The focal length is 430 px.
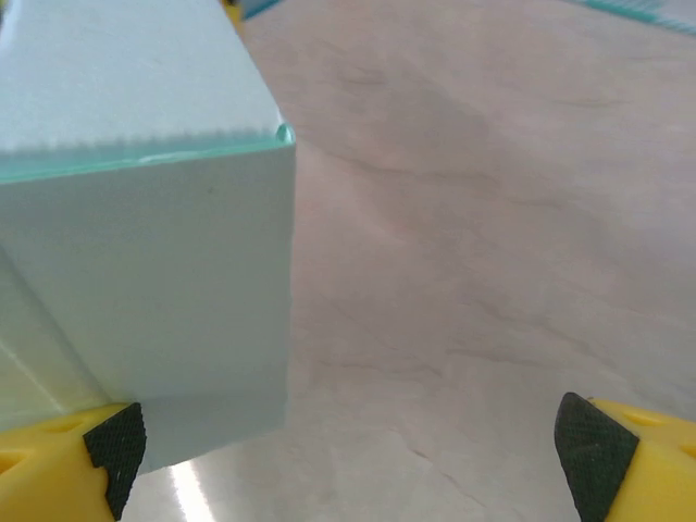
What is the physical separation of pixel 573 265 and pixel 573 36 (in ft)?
1.01

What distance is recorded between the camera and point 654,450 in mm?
65

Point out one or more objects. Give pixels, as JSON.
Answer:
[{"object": "box wall", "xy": [141, 239]}]

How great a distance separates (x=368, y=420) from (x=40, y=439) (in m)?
0.24

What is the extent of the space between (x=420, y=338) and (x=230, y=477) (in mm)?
162

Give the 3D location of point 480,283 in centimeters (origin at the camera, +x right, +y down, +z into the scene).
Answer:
(10.5, 1.6, 32.6)

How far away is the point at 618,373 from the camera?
26.8 cm

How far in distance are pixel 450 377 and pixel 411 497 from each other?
79 millimetres

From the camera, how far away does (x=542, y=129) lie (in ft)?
1.31

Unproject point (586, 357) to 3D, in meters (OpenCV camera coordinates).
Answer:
(0.160, 0.062, 0.278)

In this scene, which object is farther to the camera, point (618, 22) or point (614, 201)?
point (618, 22)

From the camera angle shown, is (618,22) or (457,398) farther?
(618,22)

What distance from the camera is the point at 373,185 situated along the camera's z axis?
41.0 cm

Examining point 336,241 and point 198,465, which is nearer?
point 198,465

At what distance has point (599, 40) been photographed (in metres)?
0.46

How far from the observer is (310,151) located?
1.511 ft

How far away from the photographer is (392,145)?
43.7cm

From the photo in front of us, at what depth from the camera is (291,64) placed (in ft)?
1.88
